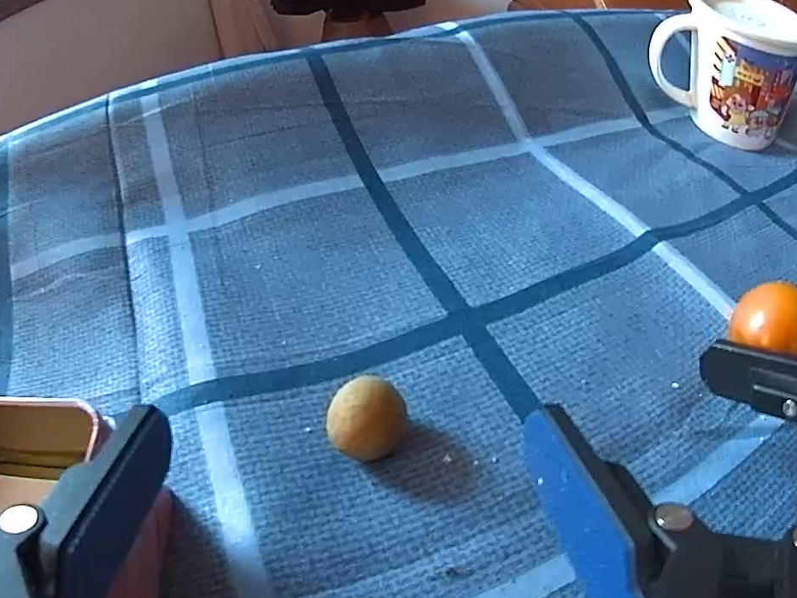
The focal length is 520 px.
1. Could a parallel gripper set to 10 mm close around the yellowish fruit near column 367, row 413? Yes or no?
no
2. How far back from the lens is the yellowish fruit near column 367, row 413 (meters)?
0.154 m
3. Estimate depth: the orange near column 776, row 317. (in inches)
4.6 in
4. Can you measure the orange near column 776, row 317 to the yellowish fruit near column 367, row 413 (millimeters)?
131 mm
